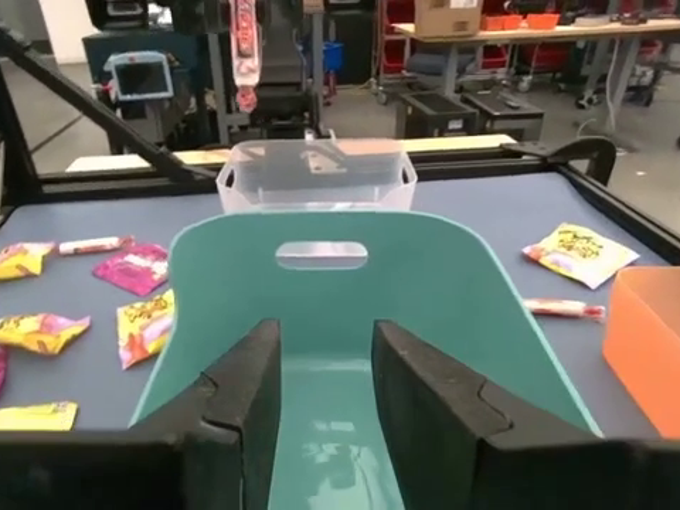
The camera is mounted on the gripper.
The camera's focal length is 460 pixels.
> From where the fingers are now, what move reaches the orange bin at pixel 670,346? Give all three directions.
21.1 cm to the right / 8.5 cm down / 13.3 cm forward
